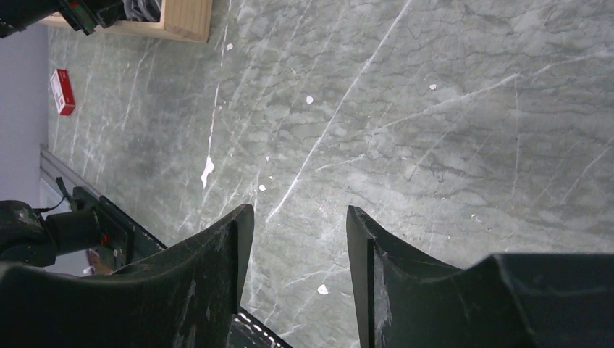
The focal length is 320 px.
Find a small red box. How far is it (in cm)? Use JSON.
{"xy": [60, 83], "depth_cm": 53.3}
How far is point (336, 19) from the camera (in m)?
0.24
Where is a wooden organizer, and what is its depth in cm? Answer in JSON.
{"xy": [184, 22], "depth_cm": 29.8}
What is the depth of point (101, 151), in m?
0.49
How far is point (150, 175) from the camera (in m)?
0.41
